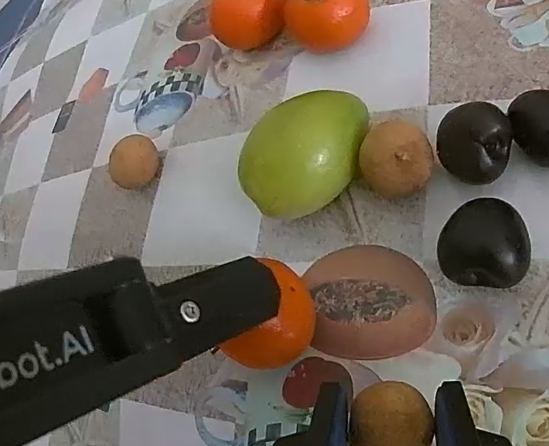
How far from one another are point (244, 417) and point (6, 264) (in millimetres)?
235

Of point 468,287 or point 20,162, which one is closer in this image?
point 468,287

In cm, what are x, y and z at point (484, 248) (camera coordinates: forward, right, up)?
(12.3, 5.8, -0.7)

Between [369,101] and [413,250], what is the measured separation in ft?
0.220

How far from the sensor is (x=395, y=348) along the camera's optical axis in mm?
146

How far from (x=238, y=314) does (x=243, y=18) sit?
150 mm

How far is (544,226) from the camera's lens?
13.4 cm

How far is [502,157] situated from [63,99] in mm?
319

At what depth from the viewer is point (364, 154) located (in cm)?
15.3

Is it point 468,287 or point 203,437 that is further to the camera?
point 203,437

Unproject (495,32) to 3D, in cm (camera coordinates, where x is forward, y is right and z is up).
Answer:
(16.7, 8.5, 8.1)

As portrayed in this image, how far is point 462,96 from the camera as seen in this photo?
165 millimetres

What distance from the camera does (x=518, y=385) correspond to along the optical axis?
0.399ft

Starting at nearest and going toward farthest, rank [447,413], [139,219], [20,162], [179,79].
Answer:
[447,413], [139,219], [179,79], [20,162]

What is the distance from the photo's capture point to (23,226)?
0.305 m

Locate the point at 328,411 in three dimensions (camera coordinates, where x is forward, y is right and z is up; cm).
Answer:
(10.2, 1.1, -4.3)

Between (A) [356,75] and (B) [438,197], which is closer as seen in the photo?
(B) [438,197]

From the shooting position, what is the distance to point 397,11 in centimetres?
19.6

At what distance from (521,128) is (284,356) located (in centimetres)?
10.3

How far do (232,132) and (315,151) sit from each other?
7.7 cm

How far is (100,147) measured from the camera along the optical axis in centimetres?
27.9

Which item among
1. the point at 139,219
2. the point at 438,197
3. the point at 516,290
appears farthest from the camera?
the point at 139,219

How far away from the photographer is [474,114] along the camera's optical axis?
138mm
